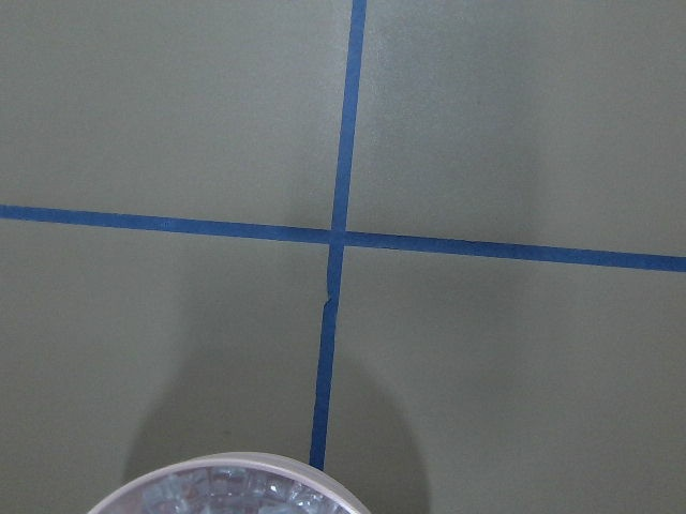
> Guess how far the spot at [610, 308] is from the lens.
326 mm
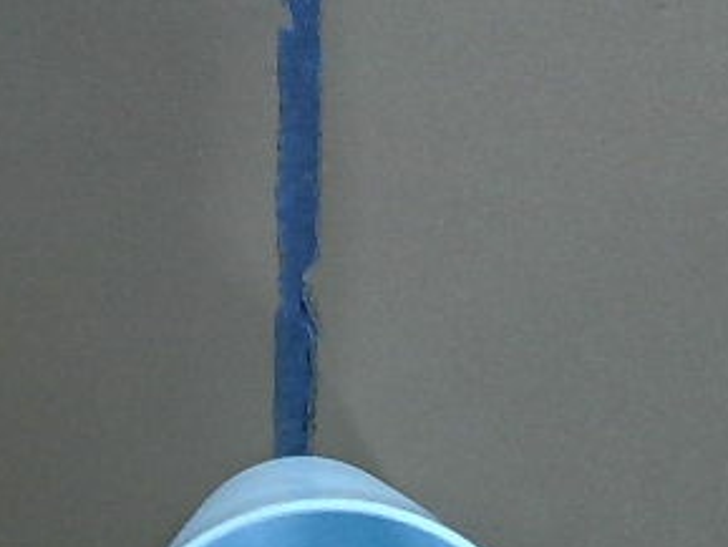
> Guess how far the spot at [132, 530] is from the lens.
264 mm
